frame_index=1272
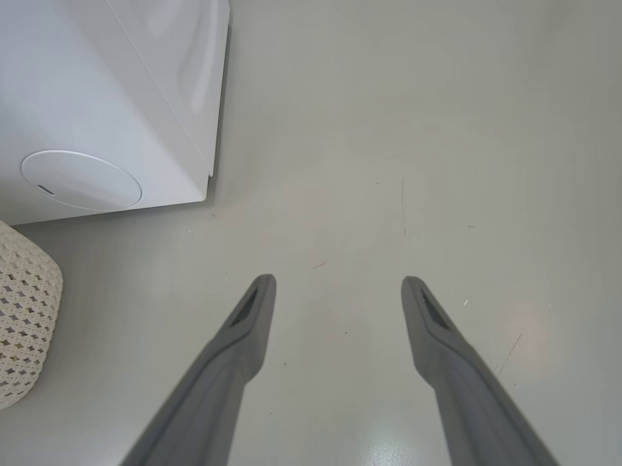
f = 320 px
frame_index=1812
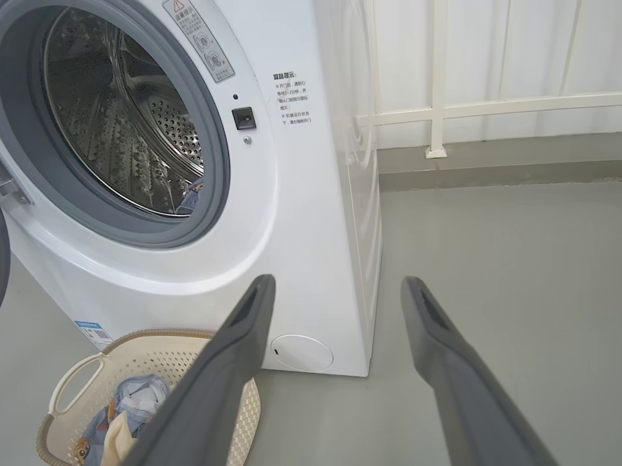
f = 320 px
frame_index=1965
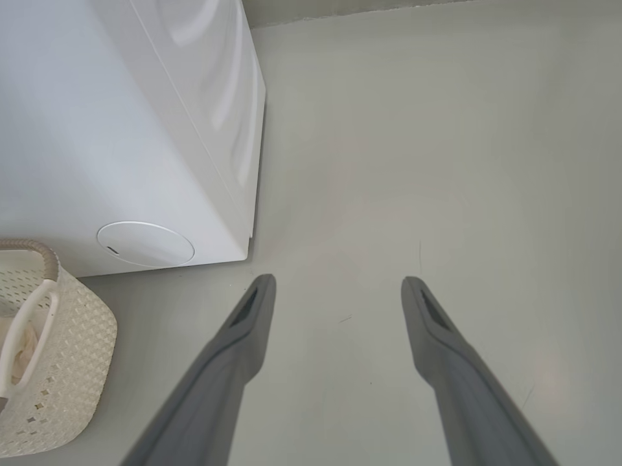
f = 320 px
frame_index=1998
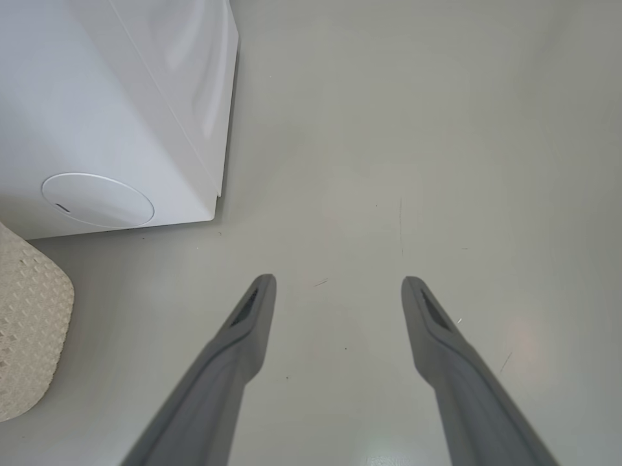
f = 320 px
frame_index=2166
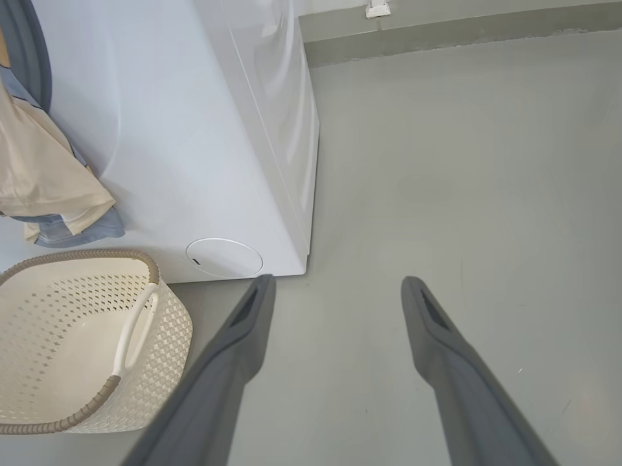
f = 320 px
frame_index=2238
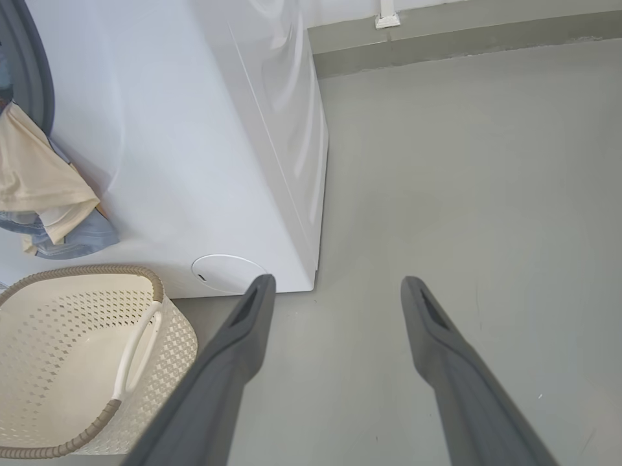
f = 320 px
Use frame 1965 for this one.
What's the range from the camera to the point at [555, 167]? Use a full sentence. Measured from the camera, the point at [555, 167] is 44.8 cm away.
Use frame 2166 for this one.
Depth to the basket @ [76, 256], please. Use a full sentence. The photo places the basket @ [76, 256] at a depth of 44.6 cm.
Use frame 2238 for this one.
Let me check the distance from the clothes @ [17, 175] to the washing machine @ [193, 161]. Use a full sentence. A string stretched from the clothes @ [17, 175] to the washing machine @ [193, 161] would measure 15.2 cm.
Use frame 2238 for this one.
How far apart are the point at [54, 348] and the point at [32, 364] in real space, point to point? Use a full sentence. Measured point to point, the point at [54, 348] and the point at [32, 364] are 3.5 cm apart.
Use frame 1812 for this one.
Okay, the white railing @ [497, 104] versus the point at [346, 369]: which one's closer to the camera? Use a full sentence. For the white railing @ [497, 104] versus the point at [346, 369], closer to the camera is the point at [346, 369].
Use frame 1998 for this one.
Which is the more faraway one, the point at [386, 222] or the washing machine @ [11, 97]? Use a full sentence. Depth comparison of the point at [386, 222] and the washing machine @ [11, 97]: the farther is the point at [386, 222].
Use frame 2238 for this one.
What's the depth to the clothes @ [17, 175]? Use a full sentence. In camera coordinates, the clothes @ [17, 175] have a depth of 28.2 cm.
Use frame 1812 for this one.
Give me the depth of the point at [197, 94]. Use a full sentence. The depth of the point at [197, 94] is 32.6 cm.
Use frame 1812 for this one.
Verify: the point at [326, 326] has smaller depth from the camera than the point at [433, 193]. yes
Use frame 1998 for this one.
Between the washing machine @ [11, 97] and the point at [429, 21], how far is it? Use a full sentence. The washing machine @ [11, 97] lies at a distance from the point at [429, 21] of about 65.8 cm.
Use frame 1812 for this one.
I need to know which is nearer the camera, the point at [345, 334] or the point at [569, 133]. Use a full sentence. Between the point at [345, 334] and the point at [569, 133], the lens is nearest to the point at [345, 334].
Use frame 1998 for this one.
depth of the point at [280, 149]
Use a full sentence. The distance between the lens and the point at [280, 149] is 46.7 cm.
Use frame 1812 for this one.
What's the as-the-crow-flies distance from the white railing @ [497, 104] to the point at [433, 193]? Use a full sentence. The 3D distance between the white railing @ [497, 104] and the point at [433, 193] comes to 32.7 cm.
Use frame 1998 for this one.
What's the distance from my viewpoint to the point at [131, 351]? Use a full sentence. The point at [131, 351] lies at roughly 34.8 cm from the camera.
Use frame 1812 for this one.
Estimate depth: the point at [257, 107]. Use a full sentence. The z-distance from the camera to the point at [257, 107] is 32.1 cm.
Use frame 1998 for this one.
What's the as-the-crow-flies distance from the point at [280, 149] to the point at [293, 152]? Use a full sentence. The distance separating the point at [280, 149] and the point at [293, 152] is roughly 1.9 cm.
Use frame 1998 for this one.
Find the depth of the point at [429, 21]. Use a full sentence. The point at [429, 21] sits 59.8 cm from the camera.
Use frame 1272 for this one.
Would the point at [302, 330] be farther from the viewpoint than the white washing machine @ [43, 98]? yes
